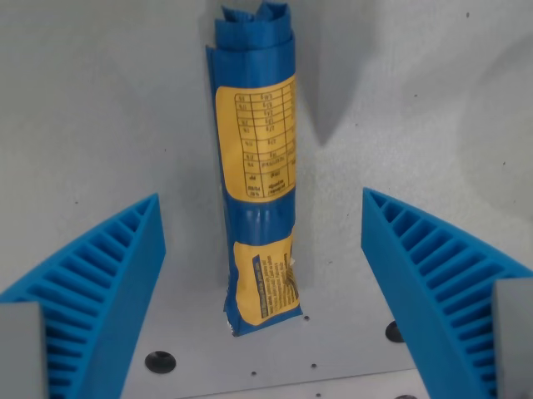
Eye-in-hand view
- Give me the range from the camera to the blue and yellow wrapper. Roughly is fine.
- 19 cm.
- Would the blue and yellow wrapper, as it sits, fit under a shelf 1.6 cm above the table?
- No.
